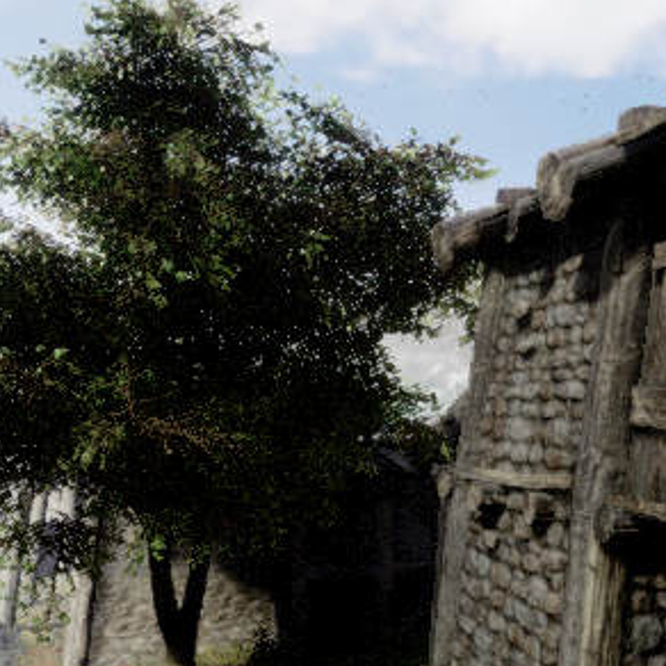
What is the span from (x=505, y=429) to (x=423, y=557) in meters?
15.4

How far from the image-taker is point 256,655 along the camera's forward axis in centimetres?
1920

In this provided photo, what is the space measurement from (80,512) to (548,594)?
852 centimetres

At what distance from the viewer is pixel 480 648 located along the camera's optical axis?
7.44 metres

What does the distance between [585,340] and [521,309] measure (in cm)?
125

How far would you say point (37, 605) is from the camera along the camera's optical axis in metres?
28.1

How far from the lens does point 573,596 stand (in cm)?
577

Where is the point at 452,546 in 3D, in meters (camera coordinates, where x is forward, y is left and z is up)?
(8.25, -1.43, -2.52)

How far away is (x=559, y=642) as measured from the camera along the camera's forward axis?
5.93 meters

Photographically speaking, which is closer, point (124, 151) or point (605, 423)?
point (605, 423)

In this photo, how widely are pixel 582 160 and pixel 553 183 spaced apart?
57cm

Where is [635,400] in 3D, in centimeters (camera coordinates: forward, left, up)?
(571, -253, -57)

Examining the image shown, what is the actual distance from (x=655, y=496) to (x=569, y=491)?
3.44ft

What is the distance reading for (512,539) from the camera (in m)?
7.18

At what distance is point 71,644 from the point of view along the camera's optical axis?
1922 centimetres

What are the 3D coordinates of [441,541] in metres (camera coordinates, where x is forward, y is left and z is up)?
(12.21, -1.92, -3.64)

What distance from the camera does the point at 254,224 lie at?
35.7 feet

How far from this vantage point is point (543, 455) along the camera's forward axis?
22.6 ft

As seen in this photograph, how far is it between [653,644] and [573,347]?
9.13ft
